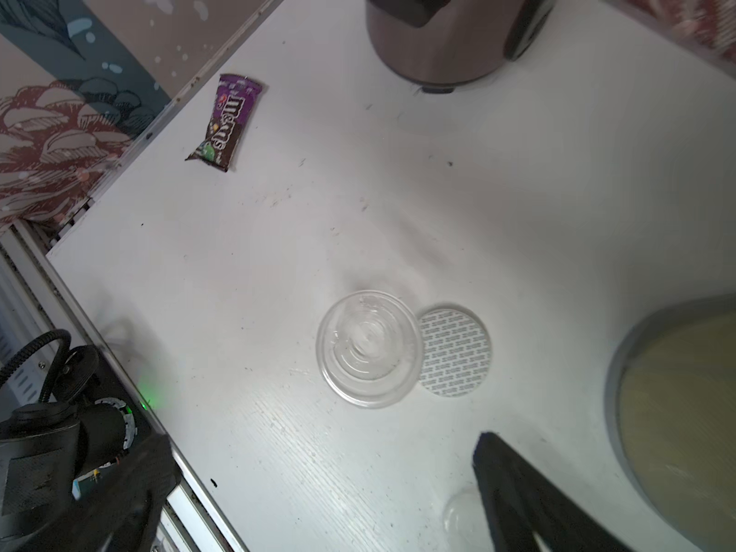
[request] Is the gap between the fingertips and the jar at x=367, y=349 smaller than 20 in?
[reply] Yes.
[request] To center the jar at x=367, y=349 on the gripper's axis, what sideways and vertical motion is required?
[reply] Right: 1.9 in; down: 5.4 in.
